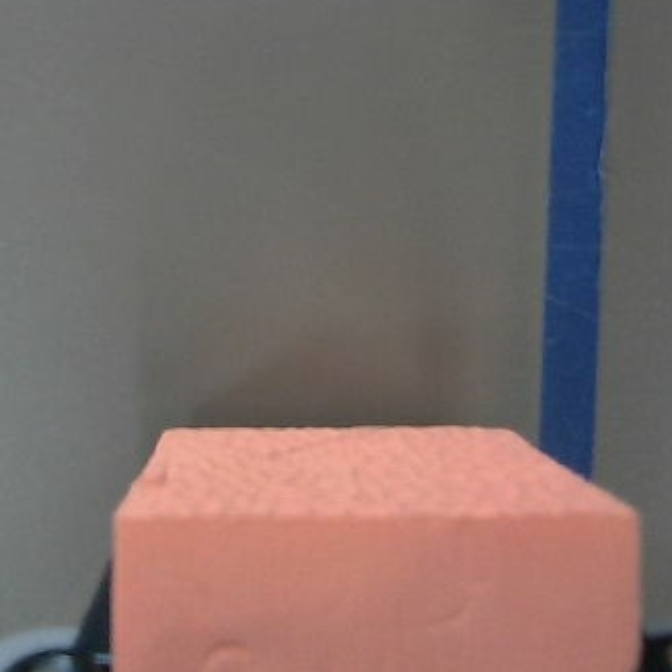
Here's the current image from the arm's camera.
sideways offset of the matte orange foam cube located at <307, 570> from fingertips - 7 millimetres left
